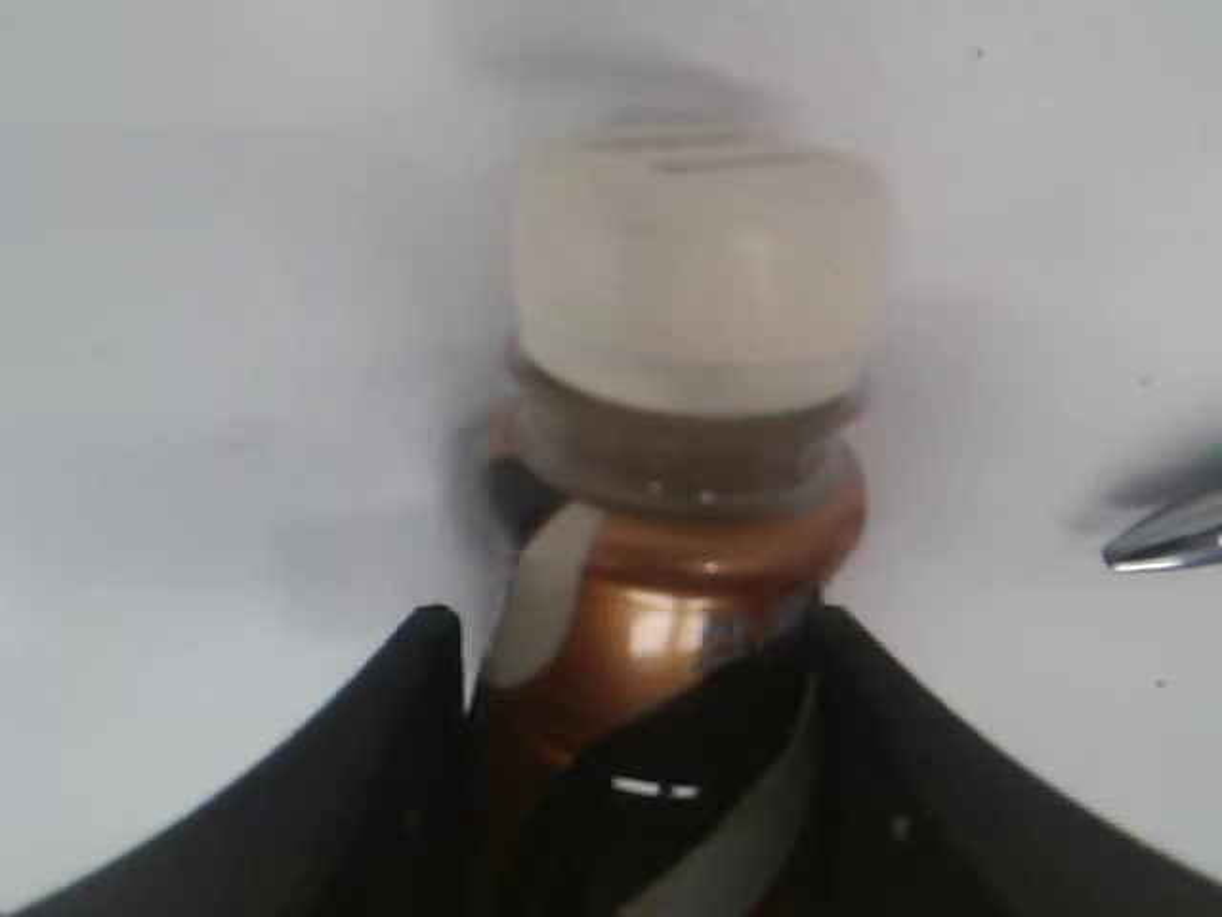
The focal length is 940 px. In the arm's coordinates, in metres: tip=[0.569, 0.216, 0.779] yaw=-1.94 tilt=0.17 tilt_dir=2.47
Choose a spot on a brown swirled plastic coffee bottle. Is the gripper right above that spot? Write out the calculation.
Brown swirled plastic coffee bottle: at (680, 497)
Where the gripper would land: (634, 592)
Error right in the image ≈ 0.006 m
Error up in the image ≈ 0.035 m
Image right, in the arm's axes = (cos(yaw), sin(yaw)) = (cos(-1.94), sin(-1.94)) = (-0.361, -0.933)
Image up, in the arm's axes = (-sin(yaw), cos(yaw)) = (0.933, -0.361)
Move = error right * image right + error up * image up = 0.006 * (-0.361, -0.933) + 0.035 * (0.933, -0.361) = (0.030, -0.018) m
Target = tip + move = (0.569, 0.216) + (0.030, -0.018) = (0.599, 0.198) m
Distance to move = sqrt(0.030^2 + (-0.018)^2) = 0.035 m
Lined up (within 0.02 m)? 0.035 >= 0.02, so no
